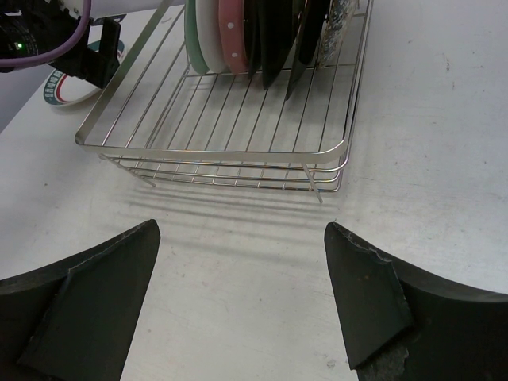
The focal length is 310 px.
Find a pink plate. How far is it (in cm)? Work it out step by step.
Pixel: (233, 28)
Edges: (221, 37), (243, 36)
Apparent size = sqrt((243 - 221)^2 + (37 - 36)^2) = 22 px
Actual size: about 2.7 cm
Distance from the camera = focal length * actual size / apparent size = 310 * 2.7 / 22 = 38.0 cm
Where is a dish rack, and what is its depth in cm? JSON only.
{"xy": [164, 122], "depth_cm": 50.0}
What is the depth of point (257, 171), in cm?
39.1
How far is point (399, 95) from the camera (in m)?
0.38
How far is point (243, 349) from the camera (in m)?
0.29
